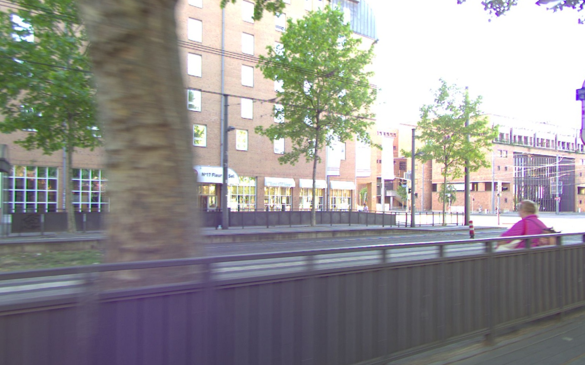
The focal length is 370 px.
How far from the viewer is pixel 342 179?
3874 cm

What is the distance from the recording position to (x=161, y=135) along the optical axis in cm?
284

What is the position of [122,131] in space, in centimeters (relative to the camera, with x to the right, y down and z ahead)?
(-129, -38, 273)

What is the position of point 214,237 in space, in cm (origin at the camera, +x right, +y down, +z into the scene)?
(-304, 206, 1400)

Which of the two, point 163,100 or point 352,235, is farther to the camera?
point 352,235

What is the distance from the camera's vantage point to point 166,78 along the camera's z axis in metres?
2.89

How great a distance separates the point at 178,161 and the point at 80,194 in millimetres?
32020

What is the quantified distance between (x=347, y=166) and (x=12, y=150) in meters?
29.1

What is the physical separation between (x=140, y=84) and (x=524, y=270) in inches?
166

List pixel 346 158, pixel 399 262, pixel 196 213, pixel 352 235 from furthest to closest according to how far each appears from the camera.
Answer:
pixel 346 158
pixel 352 235
pixel 399 262
pixel 196 213

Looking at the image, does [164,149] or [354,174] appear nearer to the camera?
[164,149]

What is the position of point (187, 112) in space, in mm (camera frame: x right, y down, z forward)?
(-871, -553, 3008)

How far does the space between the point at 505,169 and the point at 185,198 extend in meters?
92.5

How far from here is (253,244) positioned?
13.1 meters

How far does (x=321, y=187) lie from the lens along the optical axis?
37326mm

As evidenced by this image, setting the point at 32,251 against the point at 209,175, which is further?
the point at 209,175

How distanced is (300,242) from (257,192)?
19.5 m

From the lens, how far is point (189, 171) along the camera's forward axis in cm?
310

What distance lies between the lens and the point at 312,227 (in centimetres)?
1676

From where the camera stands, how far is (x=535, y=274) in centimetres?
416

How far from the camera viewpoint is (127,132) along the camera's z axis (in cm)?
274

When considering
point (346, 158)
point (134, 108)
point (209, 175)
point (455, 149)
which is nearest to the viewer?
point (134, 108)

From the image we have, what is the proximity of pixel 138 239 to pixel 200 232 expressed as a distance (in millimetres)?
579
